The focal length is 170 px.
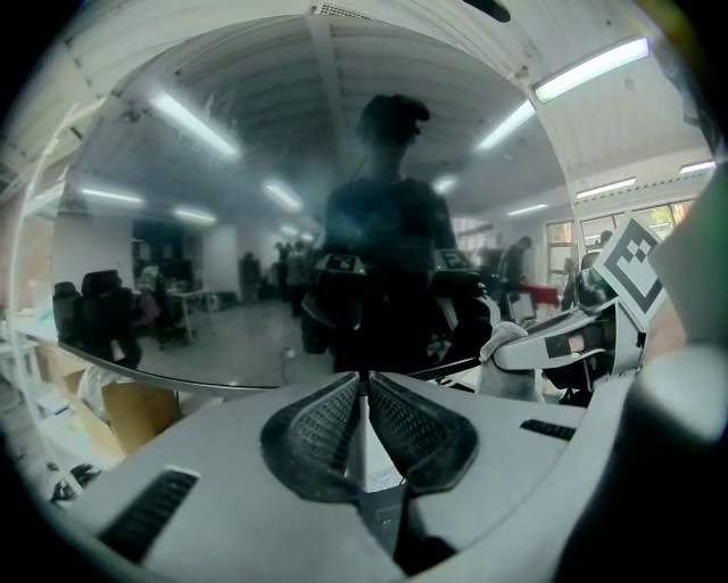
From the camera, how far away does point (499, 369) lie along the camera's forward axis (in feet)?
0.442

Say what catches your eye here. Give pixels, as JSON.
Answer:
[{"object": "screen", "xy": [229, 229]}]

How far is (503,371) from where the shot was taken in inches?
5.17

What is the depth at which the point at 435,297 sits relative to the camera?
0.216 m
